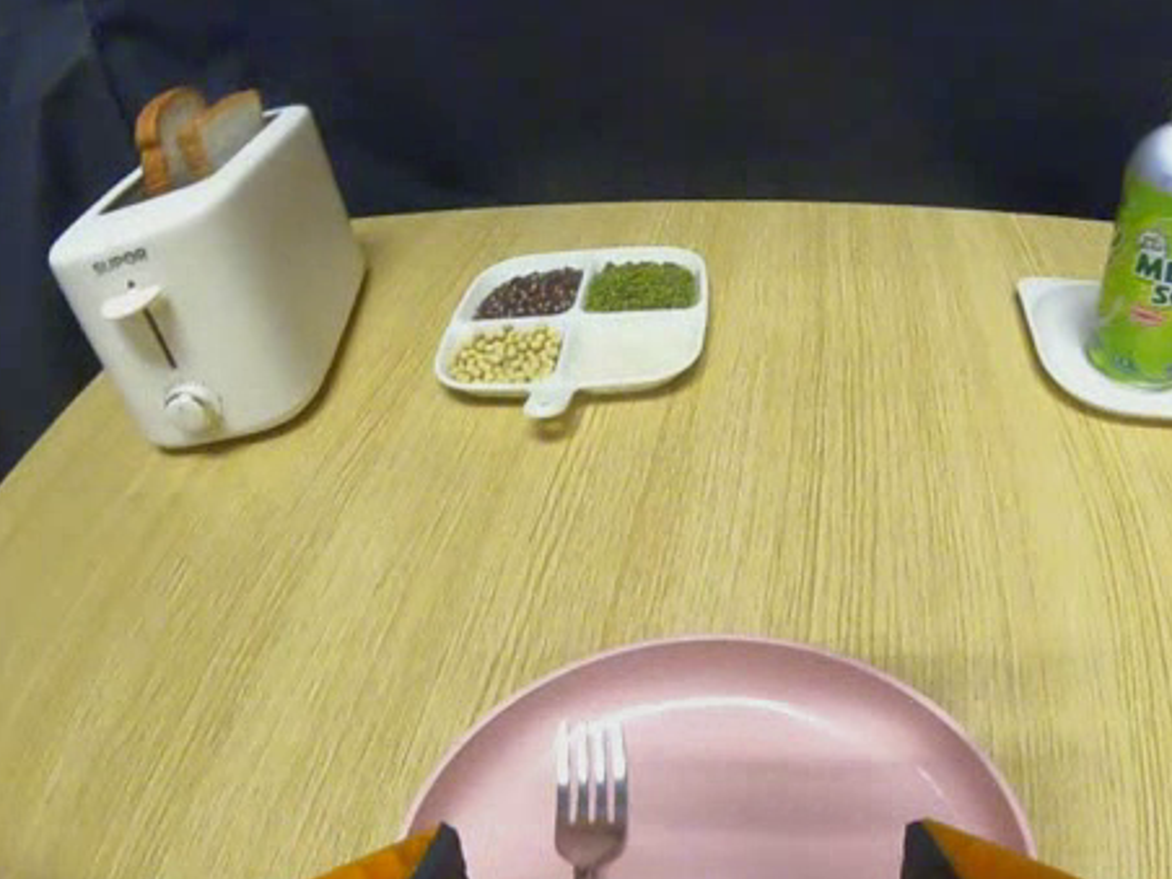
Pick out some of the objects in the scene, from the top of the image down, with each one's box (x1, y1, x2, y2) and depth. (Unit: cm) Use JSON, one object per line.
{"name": "bread slice", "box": [135, 86, 205, 197], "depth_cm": 38.8}
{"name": "white toaster", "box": [49, 106, 366, 449], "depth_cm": 38.4}
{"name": "white divided dish", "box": [433, 246, 710, 420], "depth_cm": 46.2}

